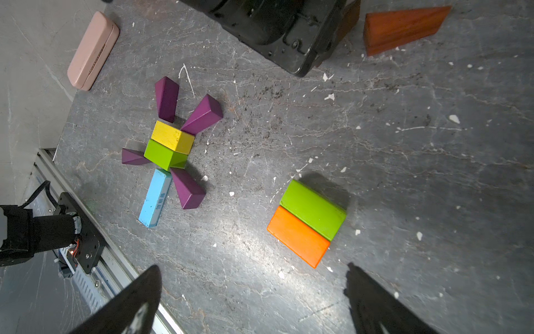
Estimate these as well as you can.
In the left-right direction, the separate green brick seen at (313, 208) is displaced from the claw by 5.4 centimetres right.
The gap between the jaw tips and the yellow brick seen at (173, 137) is about 23.7 centimetres.
From the end effector fingertips to the light-blue bar it is 25.9 centimetres.
